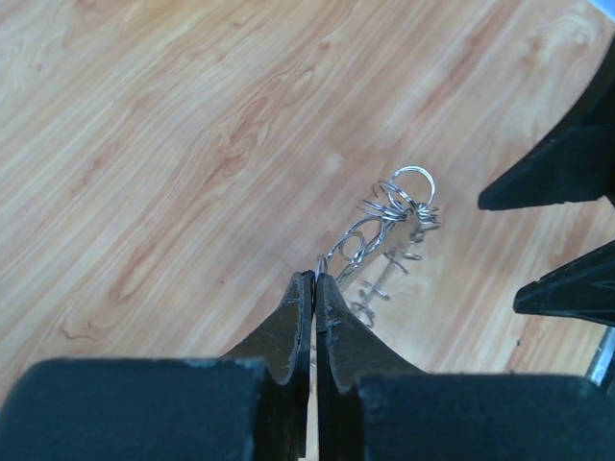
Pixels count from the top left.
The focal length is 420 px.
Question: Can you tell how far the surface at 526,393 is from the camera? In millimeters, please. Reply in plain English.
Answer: 32mm from the camera.

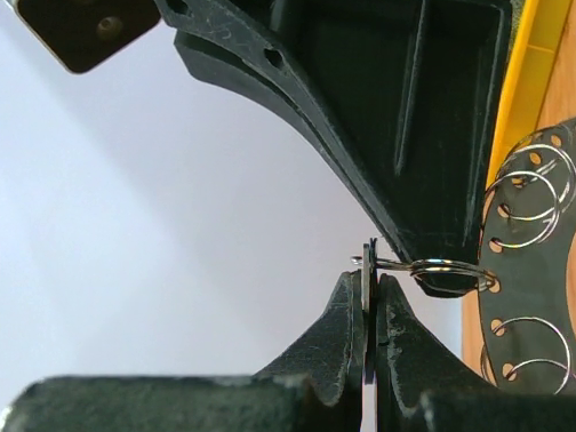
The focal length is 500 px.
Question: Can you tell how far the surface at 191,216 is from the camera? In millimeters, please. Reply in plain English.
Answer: 759mm from the camera.

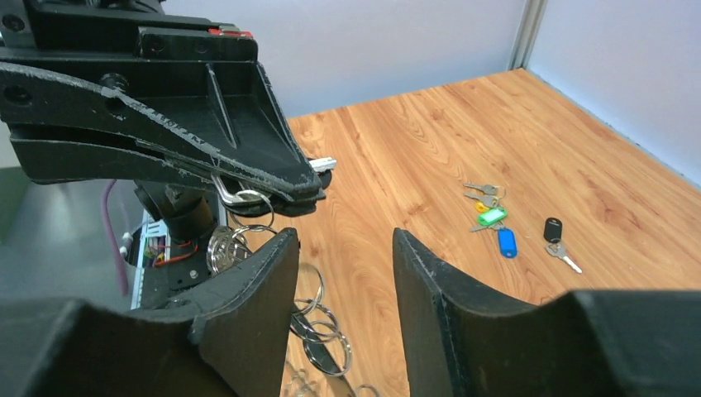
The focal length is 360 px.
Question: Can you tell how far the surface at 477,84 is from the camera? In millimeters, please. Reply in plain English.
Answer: 789mm from the camera.

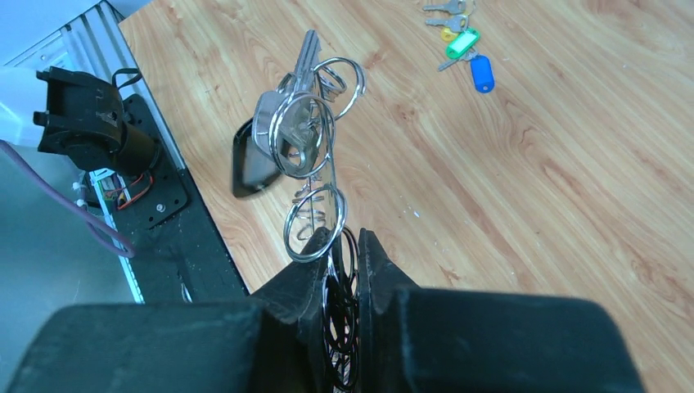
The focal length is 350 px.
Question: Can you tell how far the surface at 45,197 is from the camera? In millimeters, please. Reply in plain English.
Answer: 495mm from the camera.

